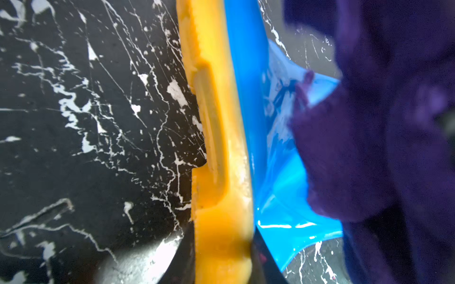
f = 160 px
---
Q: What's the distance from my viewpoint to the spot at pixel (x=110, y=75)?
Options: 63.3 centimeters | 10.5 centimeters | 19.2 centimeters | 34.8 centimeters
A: 10.5 centimeters
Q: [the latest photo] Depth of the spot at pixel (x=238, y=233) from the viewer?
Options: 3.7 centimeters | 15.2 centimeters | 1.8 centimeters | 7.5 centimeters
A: 7.5 centimeters
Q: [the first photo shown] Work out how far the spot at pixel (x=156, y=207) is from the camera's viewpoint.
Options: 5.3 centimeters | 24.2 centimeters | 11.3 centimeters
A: 11.3 centimeters
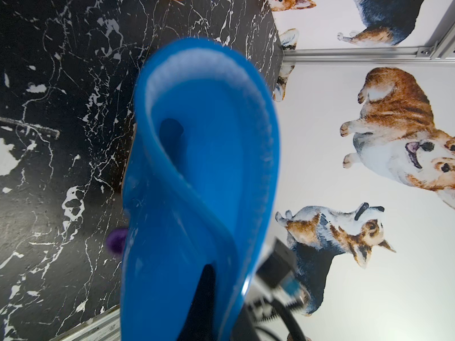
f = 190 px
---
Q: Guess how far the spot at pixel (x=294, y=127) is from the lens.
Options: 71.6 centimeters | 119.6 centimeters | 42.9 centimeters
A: 71.6 centimeters
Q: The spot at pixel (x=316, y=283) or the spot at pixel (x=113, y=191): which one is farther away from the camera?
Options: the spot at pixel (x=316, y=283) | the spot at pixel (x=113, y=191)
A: the spot at pixel (x=316, y=283)
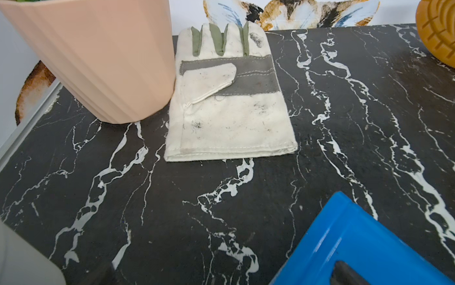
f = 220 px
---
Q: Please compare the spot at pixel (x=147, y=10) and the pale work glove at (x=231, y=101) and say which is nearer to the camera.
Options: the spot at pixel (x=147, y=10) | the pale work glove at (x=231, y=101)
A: the spot at pixel (x=147, y=10)
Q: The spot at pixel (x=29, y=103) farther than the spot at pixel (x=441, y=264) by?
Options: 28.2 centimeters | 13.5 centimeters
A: 13.5 centimeters
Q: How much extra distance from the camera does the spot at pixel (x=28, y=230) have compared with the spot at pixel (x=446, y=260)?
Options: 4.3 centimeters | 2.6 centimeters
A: 2.6 centimeters
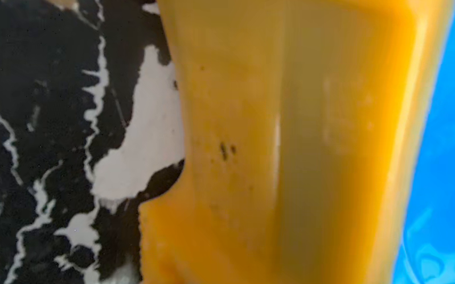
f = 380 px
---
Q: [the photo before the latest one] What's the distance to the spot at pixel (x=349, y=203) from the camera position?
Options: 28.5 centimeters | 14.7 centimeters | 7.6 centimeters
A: 14.7 centimeters
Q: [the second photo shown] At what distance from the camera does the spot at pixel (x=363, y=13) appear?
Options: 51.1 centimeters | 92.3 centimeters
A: 51.1 centimeters
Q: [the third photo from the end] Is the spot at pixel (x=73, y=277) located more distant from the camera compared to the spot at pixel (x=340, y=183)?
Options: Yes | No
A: No
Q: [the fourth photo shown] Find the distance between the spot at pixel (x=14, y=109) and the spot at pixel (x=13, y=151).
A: 1.0 centimeters
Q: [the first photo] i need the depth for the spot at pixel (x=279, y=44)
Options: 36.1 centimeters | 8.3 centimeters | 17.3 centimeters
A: 17.3 centimeters
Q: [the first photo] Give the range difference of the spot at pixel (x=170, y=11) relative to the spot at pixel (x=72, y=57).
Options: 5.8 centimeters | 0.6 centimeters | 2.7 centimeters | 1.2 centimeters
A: 2.7 centimeters
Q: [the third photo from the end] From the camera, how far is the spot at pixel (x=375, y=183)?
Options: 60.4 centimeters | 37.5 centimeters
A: 60.4 centimeters
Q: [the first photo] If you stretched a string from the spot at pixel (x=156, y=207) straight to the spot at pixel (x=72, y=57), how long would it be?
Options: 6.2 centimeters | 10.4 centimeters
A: 10.4 centimeters
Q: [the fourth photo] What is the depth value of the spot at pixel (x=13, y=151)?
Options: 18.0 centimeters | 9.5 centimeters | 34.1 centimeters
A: 9.5 centimeters
